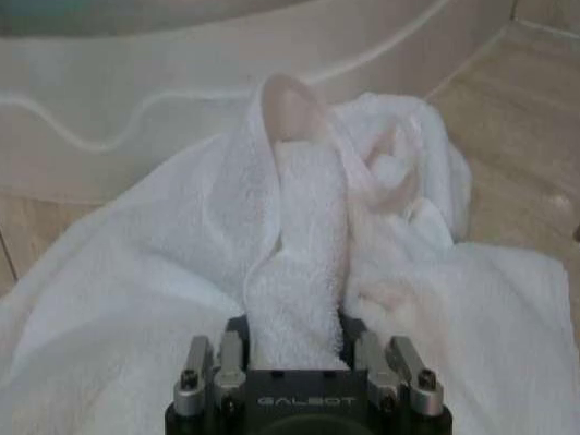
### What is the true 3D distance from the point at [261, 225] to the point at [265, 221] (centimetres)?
0.3 cm

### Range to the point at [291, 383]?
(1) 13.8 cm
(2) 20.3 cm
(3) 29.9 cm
(1)

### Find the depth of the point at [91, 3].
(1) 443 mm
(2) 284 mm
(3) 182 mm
(2)

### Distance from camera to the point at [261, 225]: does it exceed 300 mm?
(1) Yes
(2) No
(2)

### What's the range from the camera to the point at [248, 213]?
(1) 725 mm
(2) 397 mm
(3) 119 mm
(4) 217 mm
(4)

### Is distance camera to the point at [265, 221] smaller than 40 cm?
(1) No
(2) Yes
(2)

